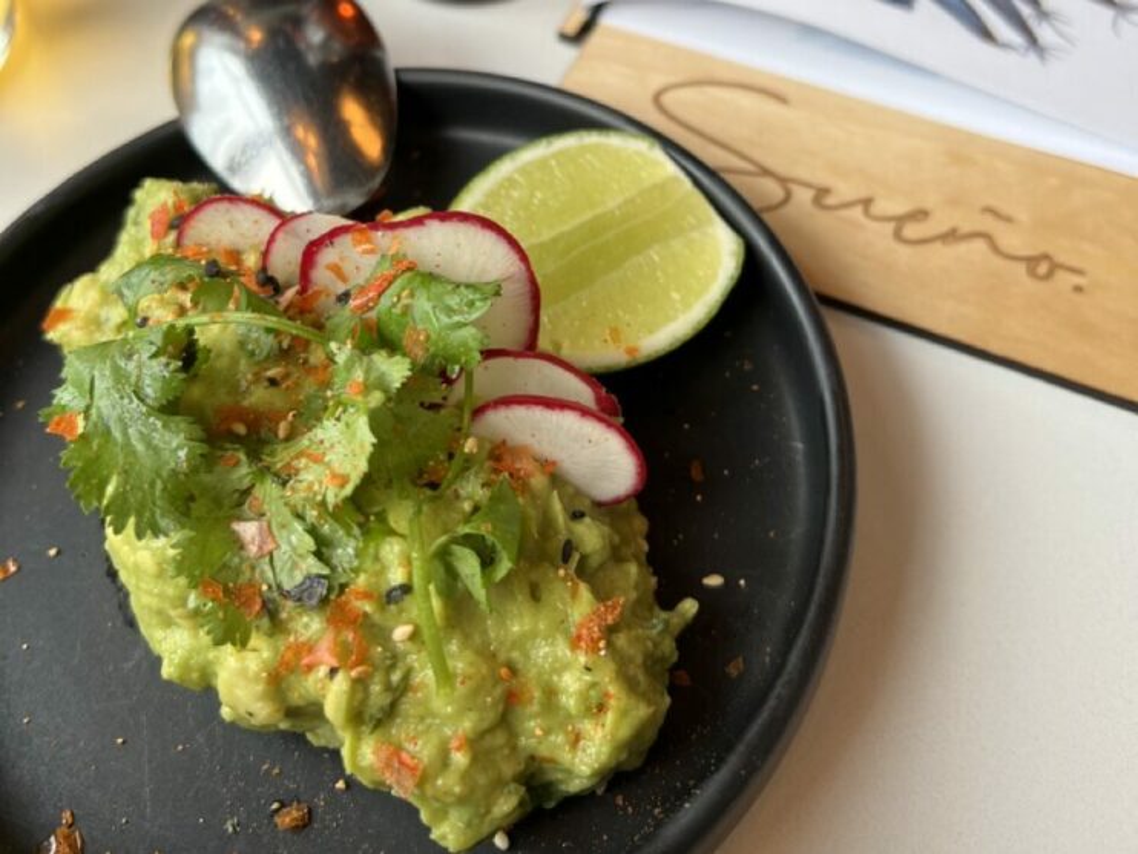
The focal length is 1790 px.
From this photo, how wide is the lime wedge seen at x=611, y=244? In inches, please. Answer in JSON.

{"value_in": 1.6}

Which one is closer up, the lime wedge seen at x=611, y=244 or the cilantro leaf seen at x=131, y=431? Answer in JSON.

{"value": "cilantro leaf"}

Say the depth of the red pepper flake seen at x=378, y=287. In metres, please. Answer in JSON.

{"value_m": 0.280}

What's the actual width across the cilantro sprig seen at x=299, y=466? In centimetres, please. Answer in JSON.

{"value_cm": 6.0}

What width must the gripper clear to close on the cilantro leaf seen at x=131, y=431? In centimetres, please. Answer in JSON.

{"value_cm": 2.9}

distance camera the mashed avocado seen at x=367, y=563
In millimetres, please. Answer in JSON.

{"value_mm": 266}

